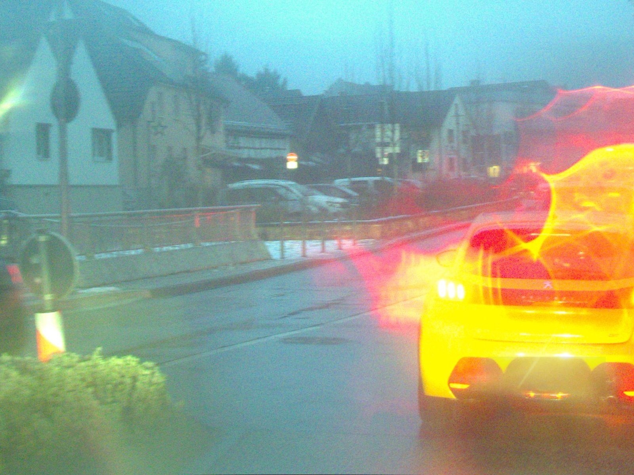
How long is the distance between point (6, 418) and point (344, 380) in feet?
12.4

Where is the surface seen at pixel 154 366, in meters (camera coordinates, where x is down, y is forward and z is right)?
(0.79, 8.32, -1.00)

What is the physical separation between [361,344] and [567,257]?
5.59 m

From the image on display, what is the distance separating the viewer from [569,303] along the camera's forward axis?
8.28 metres

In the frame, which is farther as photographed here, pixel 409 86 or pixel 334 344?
pixel 409 86

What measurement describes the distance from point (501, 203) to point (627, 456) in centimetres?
169

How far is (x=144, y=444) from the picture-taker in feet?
26.3

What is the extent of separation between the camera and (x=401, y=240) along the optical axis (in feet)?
113

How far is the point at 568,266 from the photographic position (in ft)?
27.4

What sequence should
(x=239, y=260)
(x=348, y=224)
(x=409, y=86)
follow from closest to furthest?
(x=239, y=260)
(x=348, y=224)
(x=409, y=86)

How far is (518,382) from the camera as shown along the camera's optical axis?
27.1 feet

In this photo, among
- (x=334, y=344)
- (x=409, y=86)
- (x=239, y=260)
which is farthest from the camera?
(x=409, y=86)

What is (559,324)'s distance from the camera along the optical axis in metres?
8.27

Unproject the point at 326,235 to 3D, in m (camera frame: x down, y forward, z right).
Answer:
(-0.06, 35.08, 0.25)

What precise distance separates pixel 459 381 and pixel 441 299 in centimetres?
54

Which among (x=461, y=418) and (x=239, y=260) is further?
(x=239, y=260)

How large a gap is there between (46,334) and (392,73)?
113 feet

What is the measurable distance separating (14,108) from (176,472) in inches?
1641

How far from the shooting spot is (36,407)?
8.22 metres

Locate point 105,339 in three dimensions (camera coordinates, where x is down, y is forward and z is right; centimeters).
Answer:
(63, 841, -131)

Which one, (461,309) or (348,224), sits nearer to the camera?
(461,309)

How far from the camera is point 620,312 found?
8.24 metres

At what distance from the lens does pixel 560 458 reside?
8.15 metres
